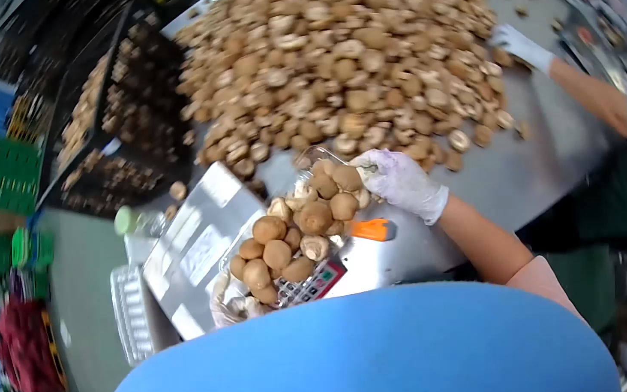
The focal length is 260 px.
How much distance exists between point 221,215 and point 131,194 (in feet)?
1.142

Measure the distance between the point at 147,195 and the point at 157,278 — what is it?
0.889 feet

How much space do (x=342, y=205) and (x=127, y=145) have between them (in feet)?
1.441

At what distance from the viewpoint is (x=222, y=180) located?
1.468 feet

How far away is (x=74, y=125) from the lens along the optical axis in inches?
18.54

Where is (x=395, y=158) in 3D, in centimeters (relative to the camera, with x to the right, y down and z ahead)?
(10.6, -5.0, 33.0)

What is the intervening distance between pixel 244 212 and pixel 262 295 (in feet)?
0.484

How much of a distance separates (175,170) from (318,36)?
463 millimetres

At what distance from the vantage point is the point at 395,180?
328mm

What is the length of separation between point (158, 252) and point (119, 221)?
13.9 cm

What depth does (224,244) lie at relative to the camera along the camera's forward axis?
0.416 meters

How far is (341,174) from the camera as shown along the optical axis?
35.5 cm

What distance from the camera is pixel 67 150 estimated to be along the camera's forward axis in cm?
46.7

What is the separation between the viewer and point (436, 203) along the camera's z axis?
0.306 meters

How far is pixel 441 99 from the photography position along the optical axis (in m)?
0.404

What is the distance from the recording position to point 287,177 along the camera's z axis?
1.744ft

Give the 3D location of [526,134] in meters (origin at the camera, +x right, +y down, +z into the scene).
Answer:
(0.456, -0.144, 0.415)

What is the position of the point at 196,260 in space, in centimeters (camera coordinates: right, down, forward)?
(-20.7, 11.2, 42.4)
